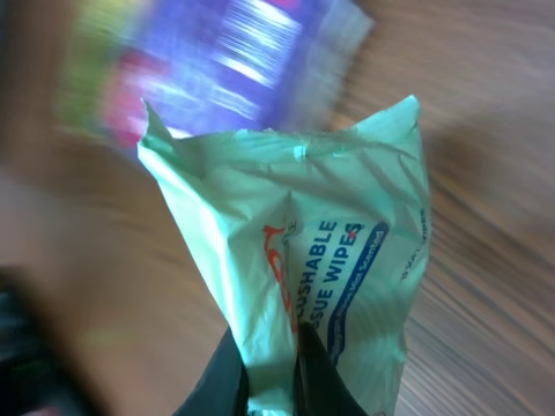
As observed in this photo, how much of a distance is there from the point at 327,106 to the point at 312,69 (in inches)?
1.26

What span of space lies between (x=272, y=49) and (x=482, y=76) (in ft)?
0.327

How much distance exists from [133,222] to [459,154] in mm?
259

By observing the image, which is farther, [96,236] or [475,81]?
[96,236]

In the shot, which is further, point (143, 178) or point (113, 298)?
point (113, 298)

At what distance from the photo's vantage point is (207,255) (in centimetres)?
7.5

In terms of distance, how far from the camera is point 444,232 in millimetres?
192

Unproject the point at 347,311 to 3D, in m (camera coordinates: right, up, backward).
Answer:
(0.018, -0.027, -0.098)

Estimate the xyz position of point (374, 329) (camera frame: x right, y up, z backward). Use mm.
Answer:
(27, -34, -106)

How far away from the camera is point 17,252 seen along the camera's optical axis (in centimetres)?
44.6

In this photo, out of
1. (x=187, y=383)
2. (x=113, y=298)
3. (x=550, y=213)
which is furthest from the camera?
(x=113, y=298)

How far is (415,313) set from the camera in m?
0.204

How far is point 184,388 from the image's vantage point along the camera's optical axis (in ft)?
1.021

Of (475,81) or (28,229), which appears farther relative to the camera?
(28,229)

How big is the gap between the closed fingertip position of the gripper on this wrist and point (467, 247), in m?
0.134

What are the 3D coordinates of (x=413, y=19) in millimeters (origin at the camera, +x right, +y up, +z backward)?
(69, 96, -190)

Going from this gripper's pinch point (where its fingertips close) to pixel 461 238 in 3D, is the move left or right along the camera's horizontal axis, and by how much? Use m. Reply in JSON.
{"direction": "right", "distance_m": 0.094}

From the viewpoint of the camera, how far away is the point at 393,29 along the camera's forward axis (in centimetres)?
19.5

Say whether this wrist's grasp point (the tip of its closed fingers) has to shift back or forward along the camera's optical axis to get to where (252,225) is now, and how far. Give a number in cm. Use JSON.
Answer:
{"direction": "back", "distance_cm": 2.3}

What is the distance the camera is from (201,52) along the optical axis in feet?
0.618

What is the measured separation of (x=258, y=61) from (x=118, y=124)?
4.27 inches

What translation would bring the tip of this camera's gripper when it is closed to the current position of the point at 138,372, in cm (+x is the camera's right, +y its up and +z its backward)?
(-12.7, -11.8, -24.8)

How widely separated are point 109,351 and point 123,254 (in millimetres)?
106

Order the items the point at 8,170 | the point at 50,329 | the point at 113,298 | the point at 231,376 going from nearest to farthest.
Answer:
the point at 231,376, the point at 113,298, the point at 50,329, the point at 8,170

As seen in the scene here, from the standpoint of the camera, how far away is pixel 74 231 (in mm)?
376

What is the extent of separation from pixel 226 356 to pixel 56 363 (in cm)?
41.8

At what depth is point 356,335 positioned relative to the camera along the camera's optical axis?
0.103 metres
